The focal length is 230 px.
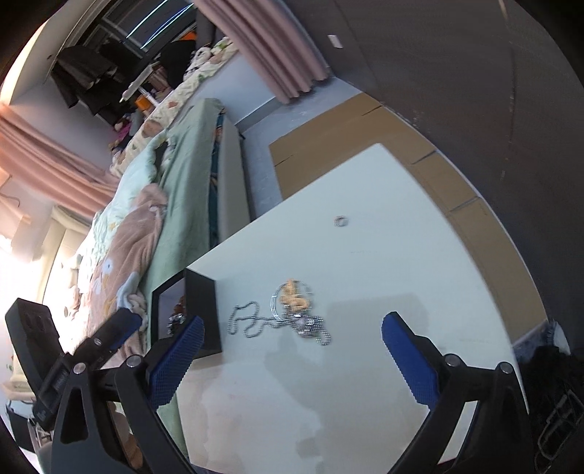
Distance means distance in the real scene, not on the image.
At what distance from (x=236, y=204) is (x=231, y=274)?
0.60 meters

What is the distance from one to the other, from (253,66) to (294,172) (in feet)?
2.75

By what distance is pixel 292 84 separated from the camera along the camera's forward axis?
4.048 ft

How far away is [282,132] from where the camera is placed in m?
1.29

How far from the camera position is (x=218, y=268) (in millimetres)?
347

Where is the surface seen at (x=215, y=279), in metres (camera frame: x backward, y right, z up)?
(-0.342, -0.122, -0.048)

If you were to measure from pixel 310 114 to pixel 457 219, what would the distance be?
3.528 feet

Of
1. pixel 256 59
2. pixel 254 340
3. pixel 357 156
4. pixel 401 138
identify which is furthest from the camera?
pixel 256 59

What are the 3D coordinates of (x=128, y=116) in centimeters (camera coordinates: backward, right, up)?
(-173.8, -189.5, 154.5)

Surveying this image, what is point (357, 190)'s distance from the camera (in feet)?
0.86

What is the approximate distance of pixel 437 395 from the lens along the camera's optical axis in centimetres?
5.3

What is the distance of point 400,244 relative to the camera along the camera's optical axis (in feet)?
0.68

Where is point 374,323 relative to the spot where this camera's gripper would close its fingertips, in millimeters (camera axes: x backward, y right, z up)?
(-66, 77, -34)

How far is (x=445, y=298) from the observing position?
16.4 centimetres

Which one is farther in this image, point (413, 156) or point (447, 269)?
point (413, 156)

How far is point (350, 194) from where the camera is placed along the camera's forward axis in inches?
10.47

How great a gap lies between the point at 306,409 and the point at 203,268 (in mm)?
280

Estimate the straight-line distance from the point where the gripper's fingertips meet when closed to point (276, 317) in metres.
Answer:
0.14

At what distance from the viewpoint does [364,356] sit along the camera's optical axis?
18.7cm

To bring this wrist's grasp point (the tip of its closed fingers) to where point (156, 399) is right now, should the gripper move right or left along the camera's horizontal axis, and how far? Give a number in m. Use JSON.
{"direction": "left", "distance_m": 0.051}

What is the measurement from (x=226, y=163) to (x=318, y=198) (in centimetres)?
83.0

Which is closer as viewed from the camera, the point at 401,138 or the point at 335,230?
the point at 335,230

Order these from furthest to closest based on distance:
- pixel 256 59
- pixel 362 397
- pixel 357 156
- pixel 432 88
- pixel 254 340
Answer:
pixel 256 59, pixel 432 88, pixel 357 156, pixel 254 340, pixel 362 397

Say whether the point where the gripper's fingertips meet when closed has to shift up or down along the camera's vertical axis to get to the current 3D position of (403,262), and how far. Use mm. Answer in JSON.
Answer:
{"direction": "up", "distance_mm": 24}

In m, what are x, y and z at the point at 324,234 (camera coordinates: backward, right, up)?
(-0.265, 0.039, 0.017)

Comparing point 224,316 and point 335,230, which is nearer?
point 335,230

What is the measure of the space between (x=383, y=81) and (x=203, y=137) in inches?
33.94
